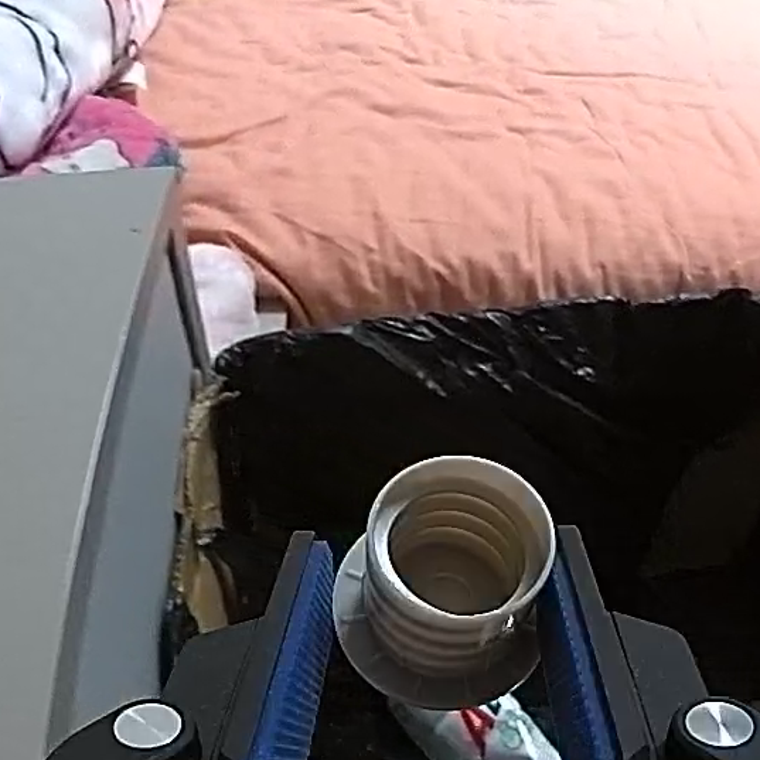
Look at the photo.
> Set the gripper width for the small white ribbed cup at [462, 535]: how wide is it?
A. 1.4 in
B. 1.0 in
B
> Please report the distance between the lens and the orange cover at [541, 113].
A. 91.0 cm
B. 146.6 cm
A
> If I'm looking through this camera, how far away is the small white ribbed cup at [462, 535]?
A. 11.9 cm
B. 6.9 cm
A
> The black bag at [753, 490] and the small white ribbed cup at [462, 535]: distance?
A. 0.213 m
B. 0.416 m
B
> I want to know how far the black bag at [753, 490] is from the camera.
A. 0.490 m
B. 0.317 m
A
